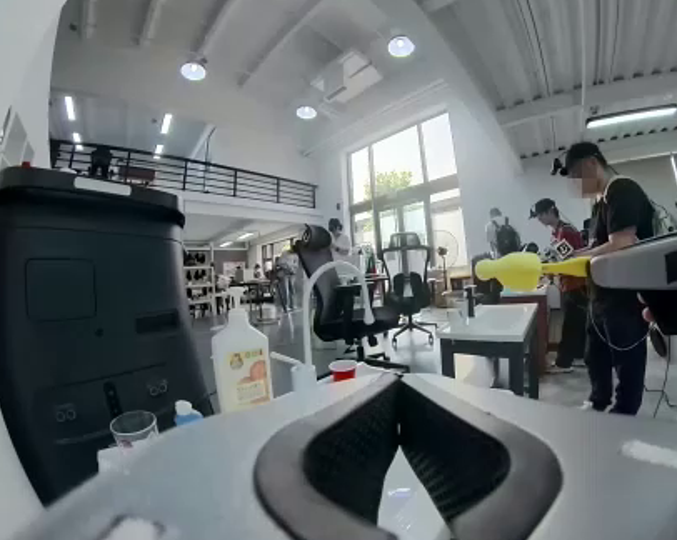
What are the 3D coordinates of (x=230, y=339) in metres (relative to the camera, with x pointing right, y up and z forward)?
(-0.191, -0.122, 0.440)

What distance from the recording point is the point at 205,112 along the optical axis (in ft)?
15.960

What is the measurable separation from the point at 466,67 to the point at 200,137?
5.712 m

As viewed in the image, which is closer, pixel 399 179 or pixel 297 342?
pixel 297 342

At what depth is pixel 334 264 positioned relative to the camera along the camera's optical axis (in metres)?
0.620

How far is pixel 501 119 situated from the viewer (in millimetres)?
2258

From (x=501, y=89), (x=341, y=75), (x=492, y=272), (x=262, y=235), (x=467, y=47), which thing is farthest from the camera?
(x=262, y=235)

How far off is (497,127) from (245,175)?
540.5 centimetres

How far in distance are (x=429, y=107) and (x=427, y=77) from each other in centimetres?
73.7

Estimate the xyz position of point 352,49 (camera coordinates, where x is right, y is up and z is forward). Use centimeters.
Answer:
(6.9, 417.5, 380.0)

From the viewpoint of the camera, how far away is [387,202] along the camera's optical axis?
18.503 ft

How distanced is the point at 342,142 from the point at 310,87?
5.215 ft

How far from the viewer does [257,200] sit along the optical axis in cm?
590.5

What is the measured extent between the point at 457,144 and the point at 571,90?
254.3 centimetres

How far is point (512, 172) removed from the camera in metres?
3.406

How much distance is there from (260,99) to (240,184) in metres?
2.208

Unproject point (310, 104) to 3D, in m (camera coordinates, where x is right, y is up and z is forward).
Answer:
(-0.804, 3.933, 5.392)

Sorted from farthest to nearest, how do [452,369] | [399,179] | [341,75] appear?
[399,179]
[341,75]
[452,369]

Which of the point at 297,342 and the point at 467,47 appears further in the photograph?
the point at 297,342

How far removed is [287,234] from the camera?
20.232ft

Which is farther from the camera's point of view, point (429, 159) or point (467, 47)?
point (429, 159)

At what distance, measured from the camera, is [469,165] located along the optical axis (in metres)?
3.980

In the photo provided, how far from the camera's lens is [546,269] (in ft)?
0.517
